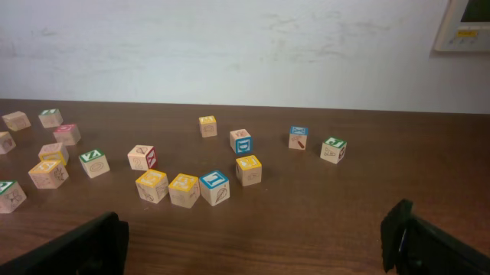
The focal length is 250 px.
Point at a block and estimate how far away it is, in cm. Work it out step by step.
Position in the image: (142, 156)
Endpoints: (128, 158), (156, 158)
Apparent size = 156 − 128 = 28 px
Physical size ≈ 4.3 cm
Depth = focal length × physical size ÷ apparent size = 250 × 4.3 ÷ 28 = 38.4 cm
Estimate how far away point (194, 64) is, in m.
0.601
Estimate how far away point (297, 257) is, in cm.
26.7
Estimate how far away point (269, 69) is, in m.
0.591
